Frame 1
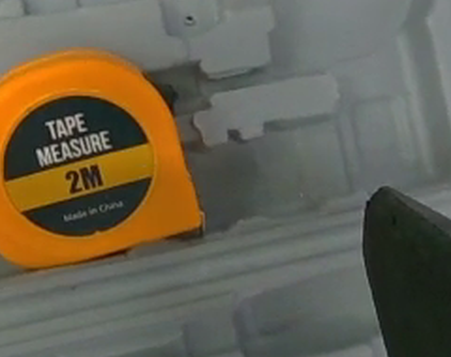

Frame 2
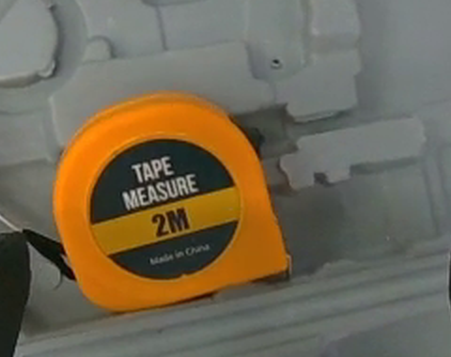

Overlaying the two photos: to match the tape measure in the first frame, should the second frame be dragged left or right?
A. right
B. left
B
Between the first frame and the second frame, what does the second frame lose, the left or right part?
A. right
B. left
A
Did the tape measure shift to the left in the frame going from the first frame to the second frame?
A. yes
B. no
B
